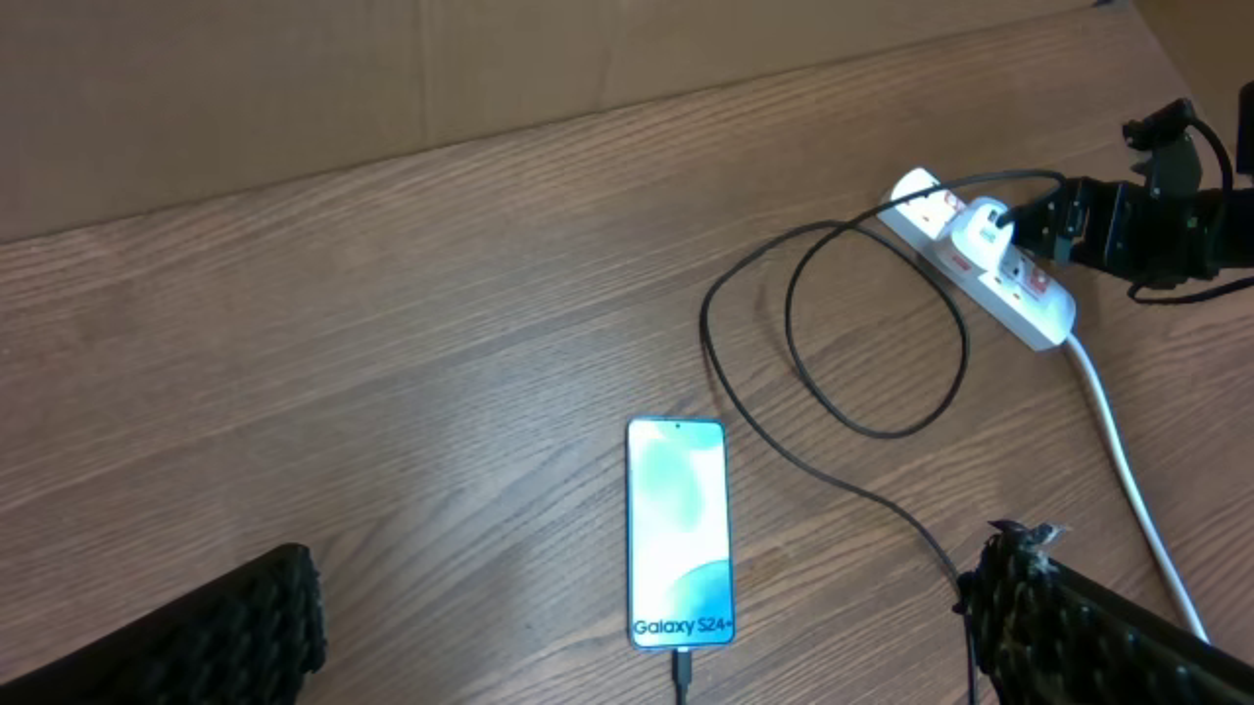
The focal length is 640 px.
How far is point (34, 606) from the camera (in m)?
0.361
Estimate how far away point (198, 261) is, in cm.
43.6
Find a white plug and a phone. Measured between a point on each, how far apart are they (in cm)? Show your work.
White plug: pixel (951, 232), depth: about 54.5 cm
Phone: pixel (680, 600), depth: about 44.3 cm
Offset in the image plane: about 36.6 cm
Depth offset = 54.5 - 44.3 = 10.2 cm
Total distance = sqrt(offset in the image plane^2 + depth offset^2) = sqrt(36.6^2 + 10.2^2) = 38.0 cm
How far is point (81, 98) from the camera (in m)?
0.339
